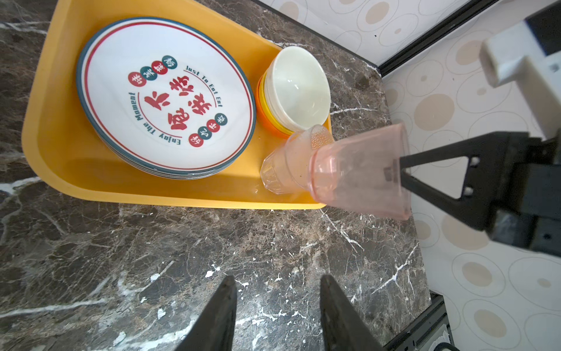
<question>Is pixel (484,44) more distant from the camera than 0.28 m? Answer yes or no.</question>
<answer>No.</answer>
